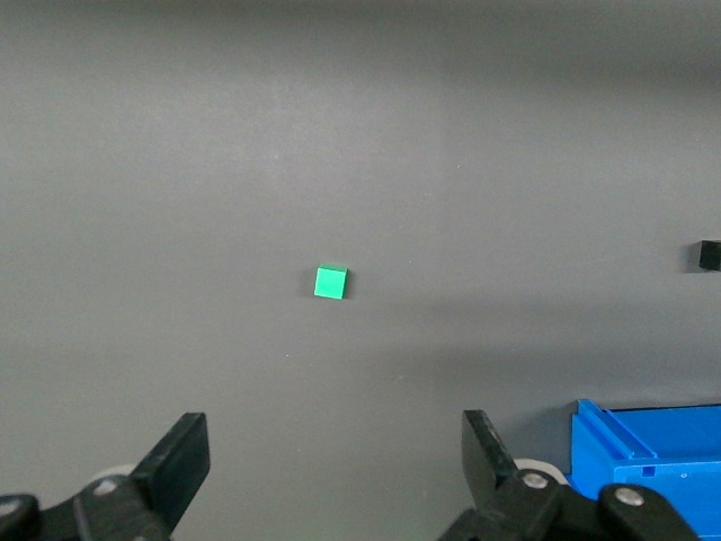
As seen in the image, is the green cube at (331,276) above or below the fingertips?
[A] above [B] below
A
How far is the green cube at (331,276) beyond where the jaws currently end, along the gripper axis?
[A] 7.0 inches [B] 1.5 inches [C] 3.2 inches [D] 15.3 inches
D
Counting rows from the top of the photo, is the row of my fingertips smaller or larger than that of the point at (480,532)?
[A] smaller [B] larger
A
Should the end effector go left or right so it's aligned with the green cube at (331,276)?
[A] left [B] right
A
